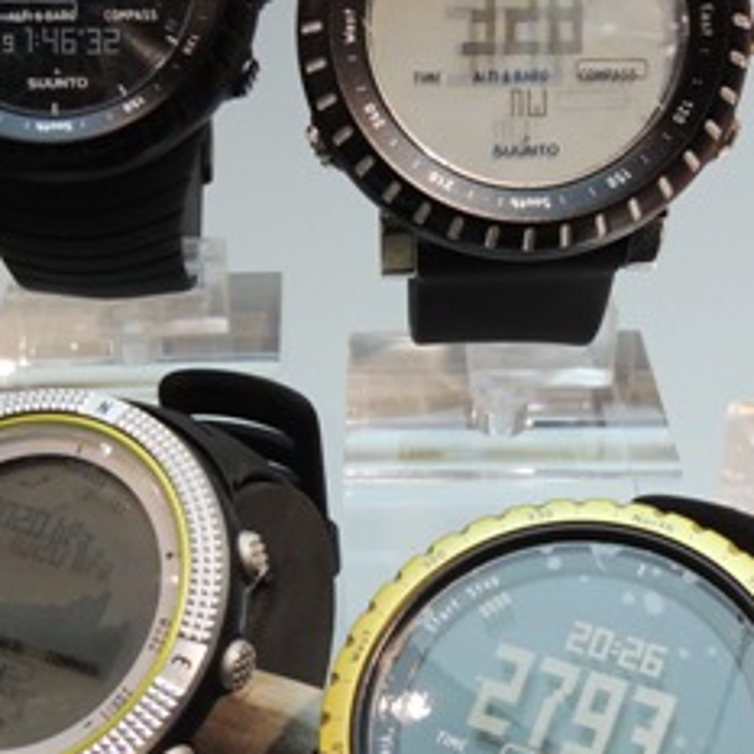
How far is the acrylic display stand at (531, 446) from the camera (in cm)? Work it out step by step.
Edge pixels: (341, 459), (681, 459)
True size: about 5.1 cm
Size in pixels = 681 - 341 = 340 px
Focal length: about 1440 px
Distance from the camera = focal length * true size / size in pixels = 1440 * 5.1 / 340 = 21.6 cm
